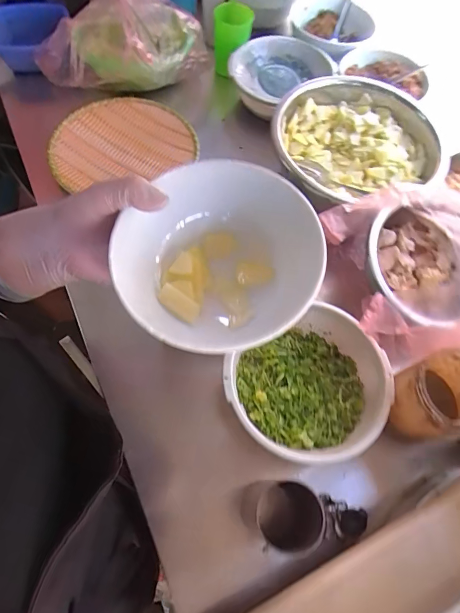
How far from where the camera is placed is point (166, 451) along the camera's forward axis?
0.623 m

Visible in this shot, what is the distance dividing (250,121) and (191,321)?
1.927ft

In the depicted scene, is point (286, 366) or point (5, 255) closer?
point (5, 255)

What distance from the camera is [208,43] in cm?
69.7

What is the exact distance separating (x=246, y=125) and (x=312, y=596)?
74.4 centimetres

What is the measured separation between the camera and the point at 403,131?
65.5cm

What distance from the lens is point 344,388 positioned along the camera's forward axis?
1.593ft

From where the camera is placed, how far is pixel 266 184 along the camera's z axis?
0.288 metres

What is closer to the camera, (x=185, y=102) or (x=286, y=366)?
(x=286, y=366)

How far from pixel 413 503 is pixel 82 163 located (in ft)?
2.211

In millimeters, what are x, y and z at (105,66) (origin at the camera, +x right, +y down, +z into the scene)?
(-215, -415, 654)

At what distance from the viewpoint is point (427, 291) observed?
52.3cm

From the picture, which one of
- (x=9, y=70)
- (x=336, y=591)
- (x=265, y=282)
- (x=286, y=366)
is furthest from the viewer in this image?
(x=9, y=70)

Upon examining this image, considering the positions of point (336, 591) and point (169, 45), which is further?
point (169, 45)

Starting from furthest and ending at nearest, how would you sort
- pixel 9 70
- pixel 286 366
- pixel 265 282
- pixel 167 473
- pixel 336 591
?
pixel 9 70 → pixel 167 473 → pixel 286 366 → pixel 336 591 → pixel 265 282

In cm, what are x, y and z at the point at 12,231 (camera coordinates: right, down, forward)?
(-17.8, -6.1, 30.8)

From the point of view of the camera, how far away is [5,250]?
0.309 m

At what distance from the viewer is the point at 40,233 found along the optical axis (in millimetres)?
298

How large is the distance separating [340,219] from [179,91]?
0.439 metres

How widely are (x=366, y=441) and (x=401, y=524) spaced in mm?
91

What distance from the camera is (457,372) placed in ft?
1.490

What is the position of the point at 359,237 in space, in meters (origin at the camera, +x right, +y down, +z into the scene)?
(0.207, -0.110, 0.605)

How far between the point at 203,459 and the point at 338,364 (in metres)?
0.274
